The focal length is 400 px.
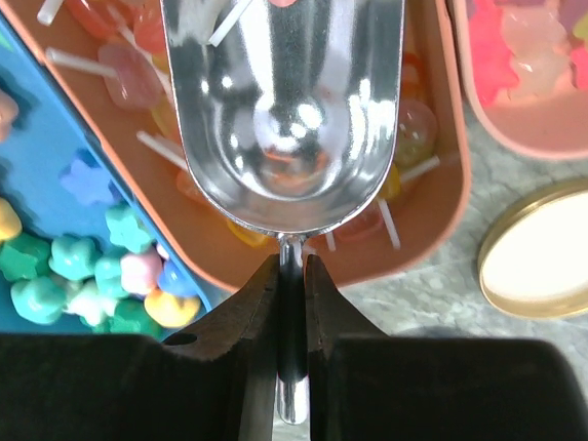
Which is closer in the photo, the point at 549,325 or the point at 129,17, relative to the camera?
the point at 129,17

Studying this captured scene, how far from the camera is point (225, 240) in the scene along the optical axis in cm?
15.8

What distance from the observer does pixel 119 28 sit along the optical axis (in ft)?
0.391

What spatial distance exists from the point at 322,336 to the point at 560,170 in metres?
0.152

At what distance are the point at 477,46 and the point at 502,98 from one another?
0.83 inches

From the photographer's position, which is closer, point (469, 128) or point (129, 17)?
point (129, 17)

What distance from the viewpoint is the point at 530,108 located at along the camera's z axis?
5.41 inches

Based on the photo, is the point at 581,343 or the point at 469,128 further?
the point at 581,343

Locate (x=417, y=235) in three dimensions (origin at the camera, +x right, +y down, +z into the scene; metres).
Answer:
(0.043, 0.005, 0.139)

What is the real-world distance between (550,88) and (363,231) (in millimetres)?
83

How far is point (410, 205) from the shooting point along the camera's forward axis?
14.4 cm

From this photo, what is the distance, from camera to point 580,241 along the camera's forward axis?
193 millimetres

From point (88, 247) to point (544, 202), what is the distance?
20.3 centimetres

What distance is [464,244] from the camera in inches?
7.76

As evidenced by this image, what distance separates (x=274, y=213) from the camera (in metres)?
0.116

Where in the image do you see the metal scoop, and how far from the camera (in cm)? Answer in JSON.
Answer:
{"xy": [290, 125], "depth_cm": 11.2}

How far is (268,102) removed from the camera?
110 millimetres

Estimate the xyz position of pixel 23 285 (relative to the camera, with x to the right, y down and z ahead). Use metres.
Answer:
(-0.120, 0.029, 0.182)
